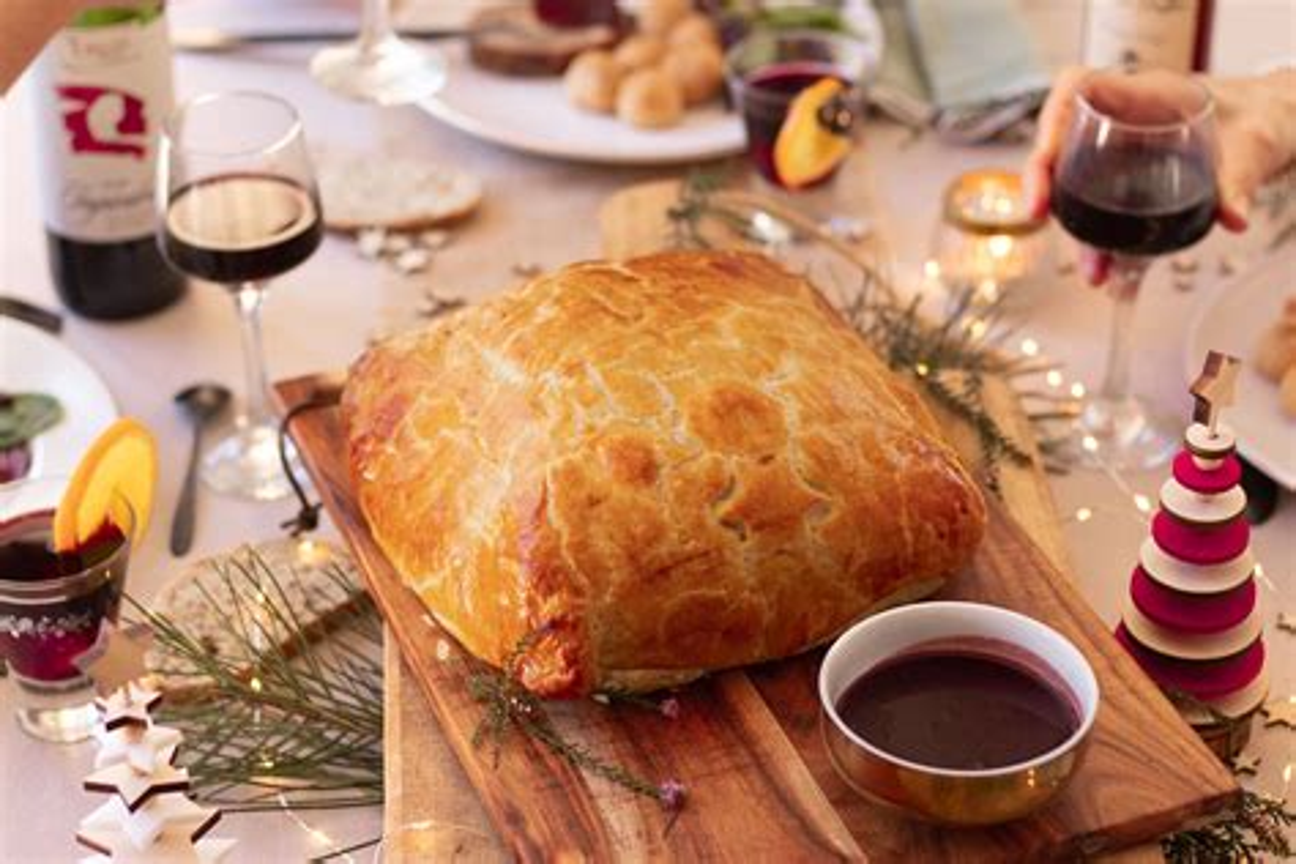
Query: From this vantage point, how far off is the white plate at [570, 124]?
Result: The depth is 178.5 centimeters.
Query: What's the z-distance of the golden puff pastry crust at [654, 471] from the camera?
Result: Depth: 128.1 centimeters.
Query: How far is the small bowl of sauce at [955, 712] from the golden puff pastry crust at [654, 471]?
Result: About 15.8 centimeters apart.
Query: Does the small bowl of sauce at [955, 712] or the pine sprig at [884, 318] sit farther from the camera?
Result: The pine sprig.
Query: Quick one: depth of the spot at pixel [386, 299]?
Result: I'd estimate 165.7 centimeters.
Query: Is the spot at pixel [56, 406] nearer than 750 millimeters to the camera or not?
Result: no
